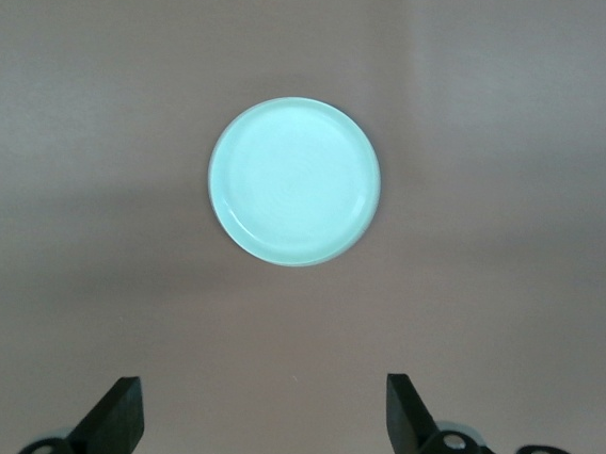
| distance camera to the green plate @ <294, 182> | 0.464 m. |
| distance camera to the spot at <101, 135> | 0.448 m. |
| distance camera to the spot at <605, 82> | 0.449 m. |
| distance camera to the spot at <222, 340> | 0.505 m. |
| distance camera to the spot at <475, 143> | 0.460 m. |
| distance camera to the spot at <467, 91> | 0.448 m. |
